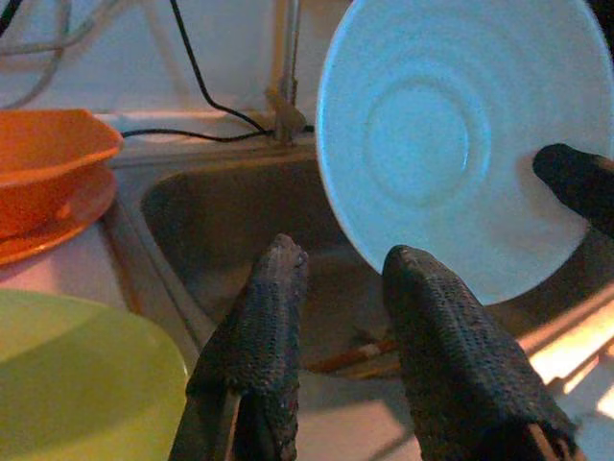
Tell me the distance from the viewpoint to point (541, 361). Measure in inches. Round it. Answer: 10 inches
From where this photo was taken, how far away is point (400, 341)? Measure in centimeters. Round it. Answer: 8 centimeters
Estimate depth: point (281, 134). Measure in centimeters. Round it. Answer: 54 centimeters
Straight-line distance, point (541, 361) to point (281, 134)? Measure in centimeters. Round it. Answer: 41 centimeters
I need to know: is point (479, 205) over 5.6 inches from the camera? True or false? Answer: True
